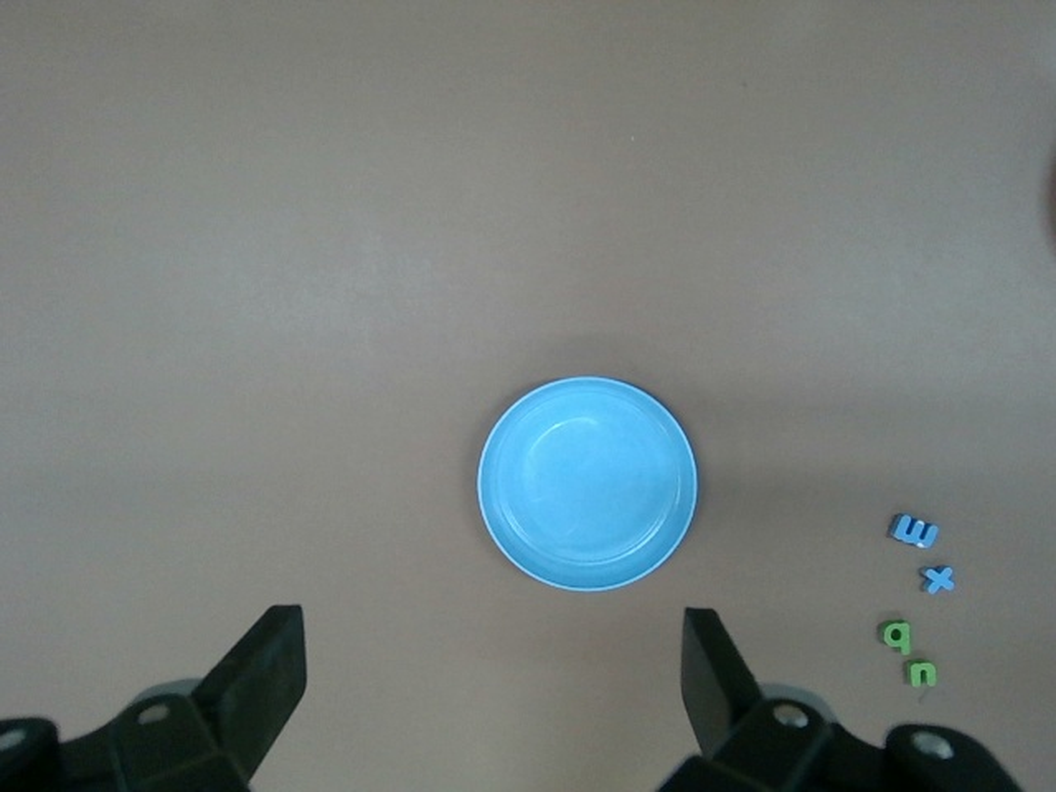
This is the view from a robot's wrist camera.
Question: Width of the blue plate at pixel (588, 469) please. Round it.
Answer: Maybe 0.20 meters.

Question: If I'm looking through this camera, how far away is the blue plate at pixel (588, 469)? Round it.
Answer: It's roughly 0.60 meters from the lens.

